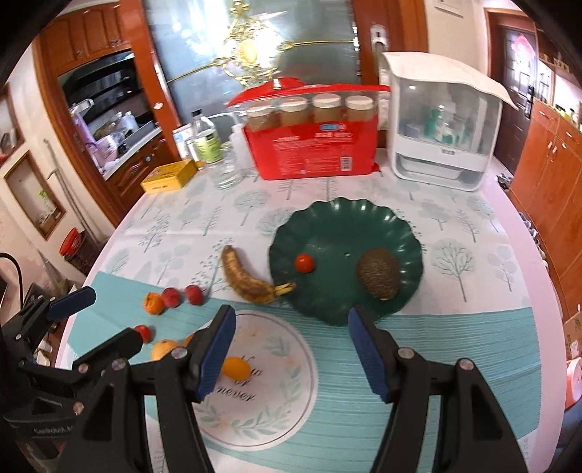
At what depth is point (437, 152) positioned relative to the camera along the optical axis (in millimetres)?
355

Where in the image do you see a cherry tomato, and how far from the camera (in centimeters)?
(304, 263), 32.4 centimeters

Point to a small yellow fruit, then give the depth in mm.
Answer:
(236,368), 242 mm

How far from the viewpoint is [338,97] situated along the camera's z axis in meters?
0.355

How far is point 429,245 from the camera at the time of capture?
13.24 inches

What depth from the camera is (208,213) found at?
0.486m

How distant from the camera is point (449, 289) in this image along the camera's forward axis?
0.279 meters

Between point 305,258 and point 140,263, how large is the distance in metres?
0.378

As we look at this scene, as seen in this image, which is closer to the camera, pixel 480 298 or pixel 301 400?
pixel 301 400

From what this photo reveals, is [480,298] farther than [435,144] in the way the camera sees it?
No

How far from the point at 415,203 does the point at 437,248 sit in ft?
0.390

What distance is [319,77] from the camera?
479 millimetres

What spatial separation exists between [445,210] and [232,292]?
0.444 m

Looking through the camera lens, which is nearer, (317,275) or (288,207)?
(317,275)

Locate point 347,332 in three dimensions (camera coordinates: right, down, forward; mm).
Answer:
(74, 109, 276)

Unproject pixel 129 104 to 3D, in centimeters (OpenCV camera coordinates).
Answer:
(-161.6, -145.2, 139.4)

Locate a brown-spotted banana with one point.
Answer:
[247, 278]

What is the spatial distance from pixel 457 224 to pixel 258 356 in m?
0.429

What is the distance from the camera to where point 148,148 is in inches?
51.69

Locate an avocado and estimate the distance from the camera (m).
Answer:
(378, 273), 0.270 m

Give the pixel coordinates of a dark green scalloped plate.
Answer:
(345, 225)

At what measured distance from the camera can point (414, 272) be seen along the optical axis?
286 millimetres
